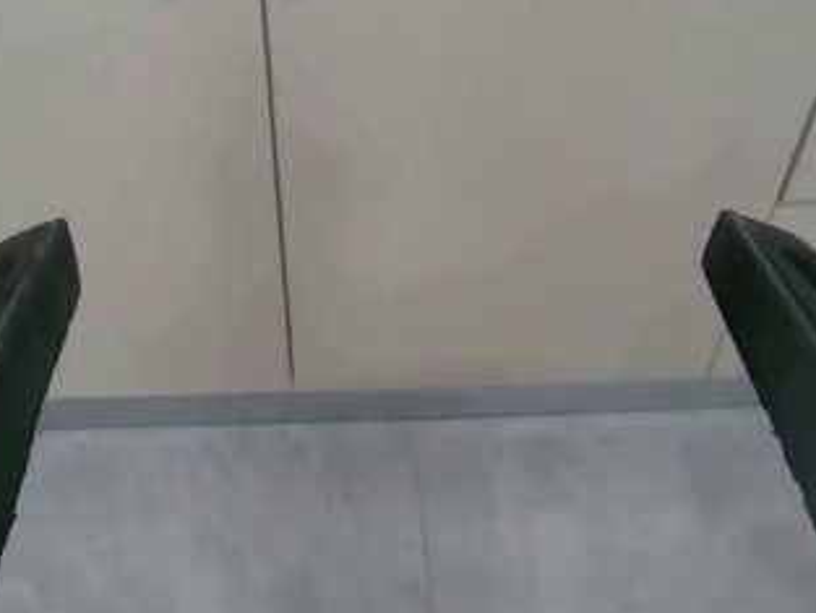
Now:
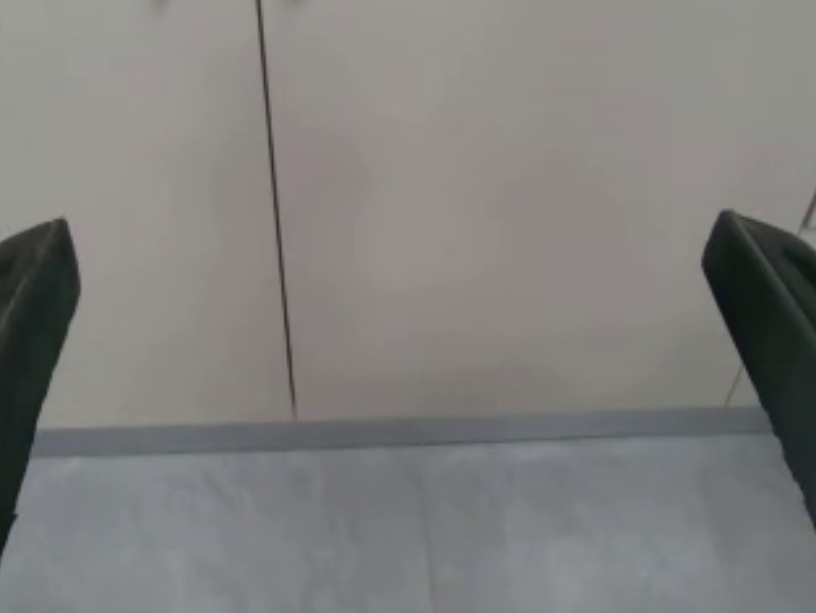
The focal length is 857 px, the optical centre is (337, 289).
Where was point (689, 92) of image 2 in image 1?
[668, 71]
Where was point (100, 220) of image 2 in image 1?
[109, 193]
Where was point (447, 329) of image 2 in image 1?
[440, 302]
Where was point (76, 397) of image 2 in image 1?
[81, 370]
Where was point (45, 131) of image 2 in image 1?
[58, 106]
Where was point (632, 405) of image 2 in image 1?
[618, 378]
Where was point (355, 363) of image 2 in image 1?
[352, 336]
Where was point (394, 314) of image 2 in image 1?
[390, 287]
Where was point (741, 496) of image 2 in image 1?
[725, 470]
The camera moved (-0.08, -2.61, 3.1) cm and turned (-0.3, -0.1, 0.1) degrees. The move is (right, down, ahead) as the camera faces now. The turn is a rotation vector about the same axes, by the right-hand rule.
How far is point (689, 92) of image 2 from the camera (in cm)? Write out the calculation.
Same point in image 1: (668, 71)
Lens distortion: small
With the camera's turn undone = (668, 71) rotated by (0.3, 0.1, -0.1) degrees = (670, 65)
Parallax in y = 65 − 92 = -27 px
Pixels from centre = 65 − 289 = -224 px
Depth = (focal length × move down − pixels from centre × move ahead) / parallax = (857 × (-2.61) − (-224) × 3.1) / (-27) = (-2236.77 − (-694.4)) / (-27) = -1542.37 / (-27) = 57.1 cm
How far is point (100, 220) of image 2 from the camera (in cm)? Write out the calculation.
Same point in image 1: (109, 193)
Lens distortion: small
With the camera's turn undone = (109, 193) rotated by (0.3, 0.1, -0.1) degrees = (110, 189)
Parallax in y = 189 − 220 = -31 px
Pixels from centre = 189 − 289 = -100 px
Depth = (focal length × move down − pixels from centre × move ahead) / parallax = (857 × (-2.61) − (-100) × 3.1) / (-31) = (-2236.77 − (-310)) / (-31) = -1926.77 / (-31) = 62.2 cm
